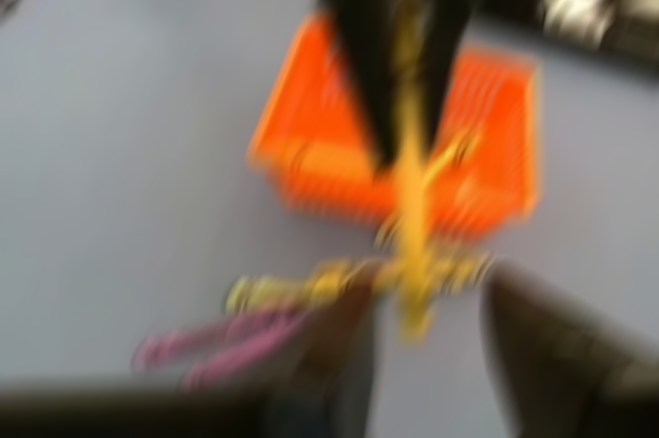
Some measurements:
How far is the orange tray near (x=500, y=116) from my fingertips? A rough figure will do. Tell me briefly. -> 224mm, roughly.
